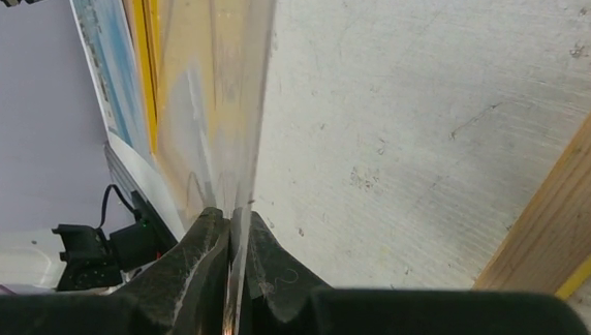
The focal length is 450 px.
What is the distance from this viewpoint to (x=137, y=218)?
2.217ft

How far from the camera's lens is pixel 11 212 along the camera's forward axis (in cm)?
78.4

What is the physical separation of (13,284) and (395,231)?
1.695 feet

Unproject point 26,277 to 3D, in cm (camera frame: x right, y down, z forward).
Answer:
(-33.3, 13.7, 51.8)

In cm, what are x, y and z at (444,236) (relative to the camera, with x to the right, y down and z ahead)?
(5.3, 2.5, 17.0)

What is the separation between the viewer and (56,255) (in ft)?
1.744

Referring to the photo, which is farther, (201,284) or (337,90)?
(337,90)

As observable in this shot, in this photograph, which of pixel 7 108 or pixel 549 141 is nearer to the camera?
pixel 549 141

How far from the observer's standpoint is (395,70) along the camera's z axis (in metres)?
0.162

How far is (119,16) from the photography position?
0.432 metres

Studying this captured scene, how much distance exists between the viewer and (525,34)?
0.122m

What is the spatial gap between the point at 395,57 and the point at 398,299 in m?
0.137

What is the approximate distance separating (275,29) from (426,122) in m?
0.094

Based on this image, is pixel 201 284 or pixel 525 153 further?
pixel 525 153

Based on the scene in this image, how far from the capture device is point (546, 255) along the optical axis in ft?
0.455

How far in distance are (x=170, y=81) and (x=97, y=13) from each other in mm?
230

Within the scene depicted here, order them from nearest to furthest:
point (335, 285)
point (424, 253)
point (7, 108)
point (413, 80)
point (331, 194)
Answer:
1. point (413, 80)
2. point (424, 253)
3. point (331, 194)
4. point (335, 285)
5. point (7, 108)

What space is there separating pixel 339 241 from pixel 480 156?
0.329ft

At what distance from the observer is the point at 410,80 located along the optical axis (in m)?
0.158

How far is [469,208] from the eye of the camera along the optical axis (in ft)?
0.513

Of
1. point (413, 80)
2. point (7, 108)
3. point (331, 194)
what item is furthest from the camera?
point (7, 108)

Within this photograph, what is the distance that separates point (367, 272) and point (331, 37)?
110mm

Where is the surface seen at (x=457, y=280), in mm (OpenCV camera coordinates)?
(58, 41, 172)
